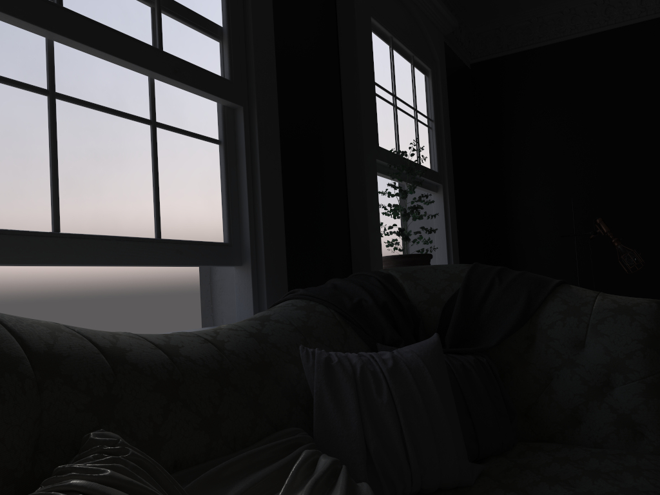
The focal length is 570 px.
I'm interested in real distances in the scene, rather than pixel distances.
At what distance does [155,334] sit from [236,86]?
141cm

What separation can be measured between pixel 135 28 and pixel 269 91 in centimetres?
75

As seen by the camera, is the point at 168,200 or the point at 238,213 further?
the point at 238,213

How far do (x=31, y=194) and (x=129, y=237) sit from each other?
374 mm

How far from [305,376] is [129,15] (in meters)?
1.44

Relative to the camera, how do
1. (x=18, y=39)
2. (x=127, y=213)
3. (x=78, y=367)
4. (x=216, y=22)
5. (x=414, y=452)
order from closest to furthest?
1. (x=78, y=367)
2. (x=414, y=452)
3. (x=18, y=39)
4. (x=127, y=213)
5. (x=216, y=22)

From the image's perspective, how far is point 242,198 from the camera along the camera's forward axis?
2577 millimetres

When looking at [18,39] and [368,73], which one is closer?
[18,39]

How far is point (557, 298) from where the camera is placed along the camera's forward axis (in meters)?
2.28

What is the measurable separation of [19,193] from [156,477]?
114 cm

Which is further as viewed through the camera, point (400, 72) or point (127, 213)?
point (400, 72)

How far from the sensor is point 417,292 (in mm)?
2328

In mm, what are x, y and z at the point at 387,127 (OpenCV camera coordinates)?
(407, -935, 4078)

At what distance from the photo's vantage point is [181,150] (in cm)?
233

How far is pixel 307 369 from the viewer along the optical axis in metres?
1.69

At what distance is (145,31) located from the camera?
7.02 feet

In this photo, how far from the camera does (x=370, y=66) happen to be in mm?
3847

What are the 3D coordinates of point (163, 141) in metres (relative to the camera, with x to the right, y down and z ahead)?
(-0.66, -0.46, 2.25)

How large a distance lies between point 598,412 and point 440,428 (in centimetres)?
79

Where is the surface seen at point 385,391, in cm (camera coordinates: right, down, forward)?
(16, 38, 165)

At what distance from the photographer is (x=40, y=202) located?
1.78 m

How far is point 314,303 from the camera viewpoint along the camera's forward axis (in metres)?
2.10

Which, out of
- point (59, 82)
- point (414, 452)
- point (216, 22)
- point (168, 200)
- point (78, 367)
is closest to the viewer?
point (78, 367)
